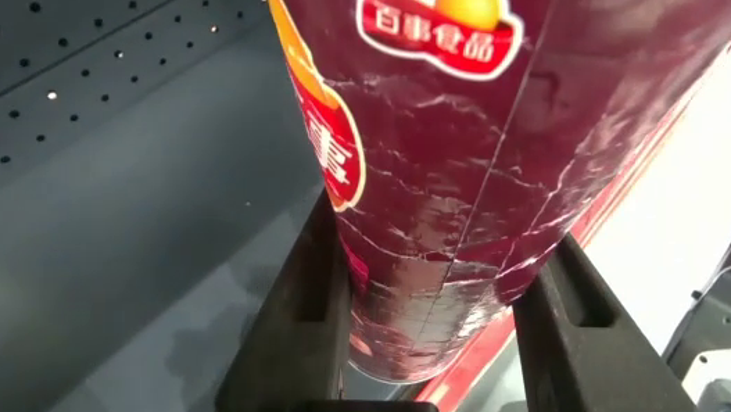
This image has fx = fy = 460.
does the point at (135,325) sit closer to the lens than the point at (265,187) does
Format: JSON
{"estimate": true}
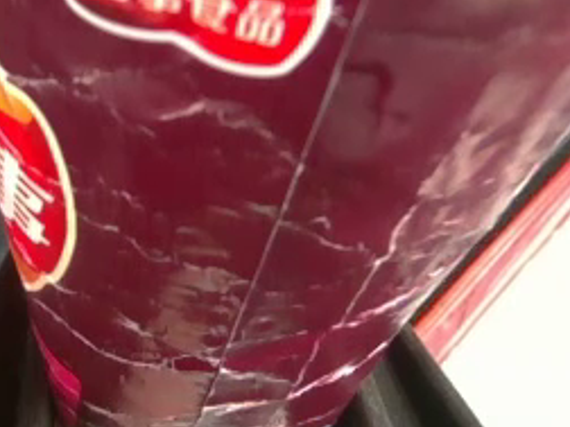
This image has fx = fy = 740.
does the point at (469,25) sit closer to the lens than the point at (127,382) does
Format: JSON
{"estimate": true}
